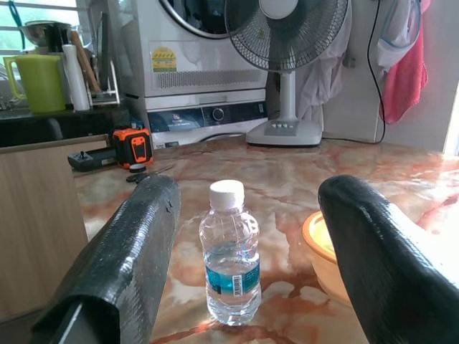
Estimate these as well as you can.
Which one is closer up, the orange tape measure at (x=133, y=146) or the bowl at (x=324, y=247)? The bowl.
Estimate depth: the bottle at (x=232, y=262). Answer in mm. 242 millimetres.
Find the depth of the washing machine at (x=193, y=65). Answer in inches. 42.7 inches.
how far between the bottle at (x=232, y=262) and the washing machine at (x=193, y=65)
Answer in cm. 97.7 centimetres.
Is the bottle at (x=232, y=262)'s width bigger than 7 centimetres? No.
